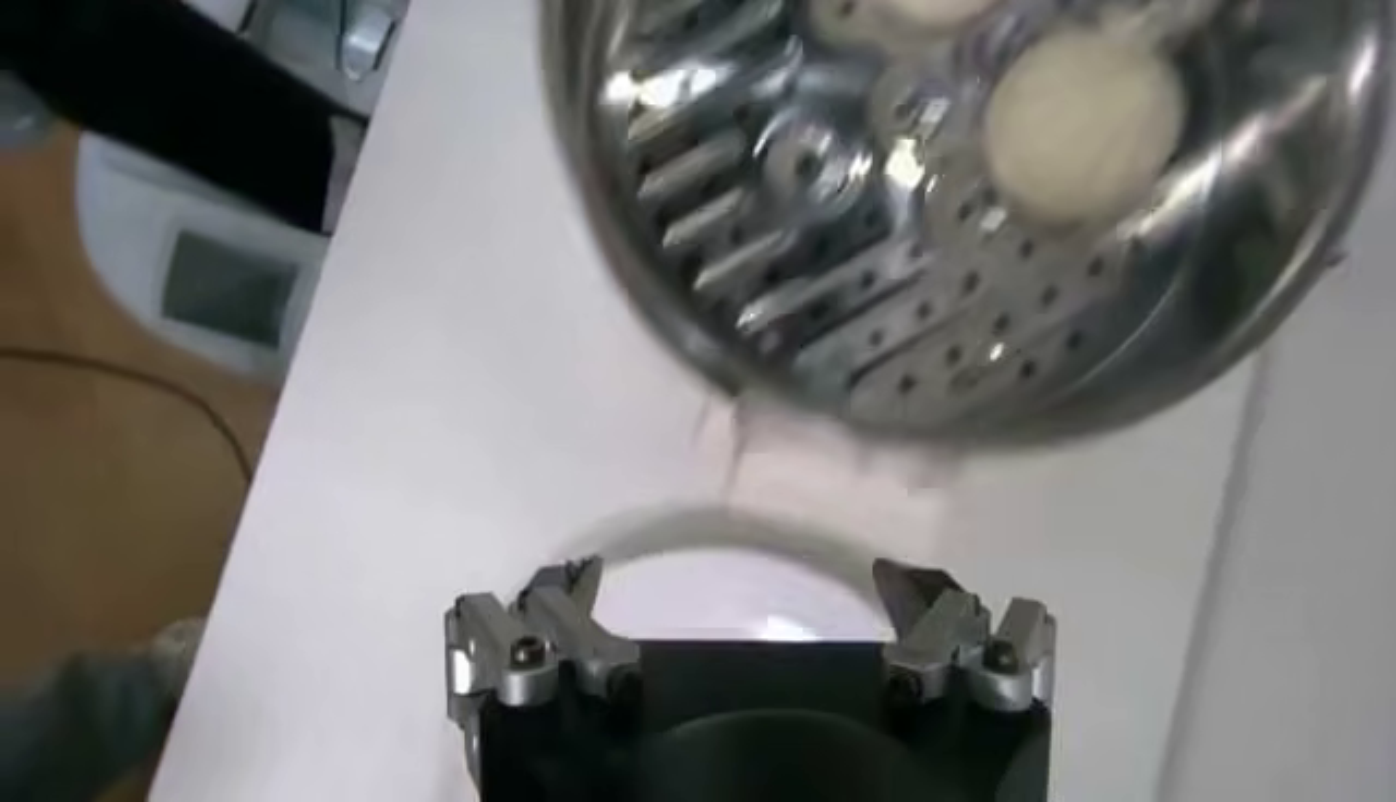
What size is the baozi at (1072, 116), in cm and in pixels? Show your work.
Real span: about 7.3 cm
Edges: (1014, 64), (1149, 185)
Apparent span = sqrt((1149 - 1014)^2 + (185 - 64)^2) = 181 px
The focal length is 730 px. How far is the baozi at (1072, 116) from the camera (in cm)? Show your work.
Depth = focal length * real span / apparent span = 730 * 7.3 / 181 = 29.4 cm
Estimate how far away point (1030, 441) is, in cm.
23.9
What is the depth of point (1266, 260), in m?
0.263
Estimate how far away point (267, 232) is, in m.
0.952
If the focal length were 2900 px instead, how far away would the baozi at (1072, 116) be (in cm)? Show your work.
Depth = focal length * real span / apparent span = 2900 * 7.3 / 181 = 117.0 cm
